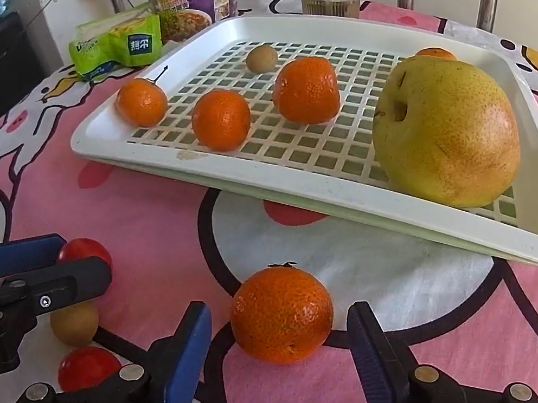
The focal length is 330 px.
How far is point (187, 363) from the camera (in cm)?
8.8
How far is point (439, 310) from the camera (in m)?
0.14
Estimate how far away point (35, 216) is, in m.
0.20
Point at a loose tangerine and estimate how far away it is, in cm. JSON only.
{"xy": [281, 314], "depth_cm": 11.3}
